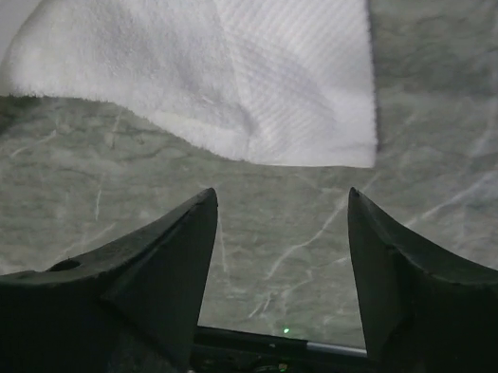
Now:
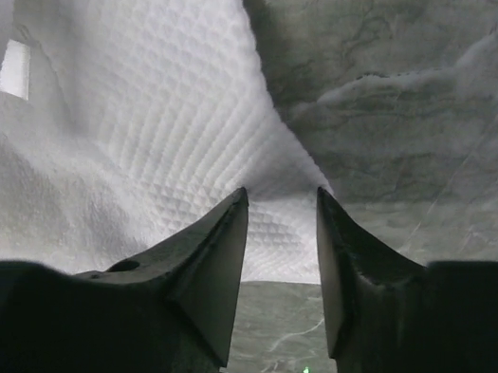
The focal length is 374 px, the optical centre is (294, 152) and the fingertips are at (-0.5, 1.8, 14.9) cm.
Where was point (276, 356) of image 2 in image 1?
[271, 286]
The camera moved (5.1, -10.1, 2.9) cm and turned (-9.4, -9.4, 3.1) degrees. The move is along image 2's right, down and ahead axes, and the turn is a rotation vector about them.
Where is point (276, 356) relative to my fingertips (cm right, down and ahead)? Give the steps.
In image 1: (271, 286)
Lens distortion: small
Corrected for the turn = (271, 286) rotated by (9.4, 9.4, -3.1) degrees = (338, 220)
Parallax in y = 220 - 356 = -136 px
Pixels from centre = 220 - 152 = 68 px
Depth = (focal length * move down - pixels from centre * move ahead) / parallax = (374 * (-10.1) - 68 * 2.9) / (-136) = (-3777.4 - 197.2) / (-136) = -3974.6 / (-136) = 29.2 cm
Right of the camera: about -1.4 cm
Down from the camera: about 16.1 cm
From the fingertips = (right, down, depth) - fingertips = (-1.4, 16.1, 29.2) - (-0.5, 1.8, 14.9) = (-0.9, 14.3, 14.3) cm
Between the fingers? no
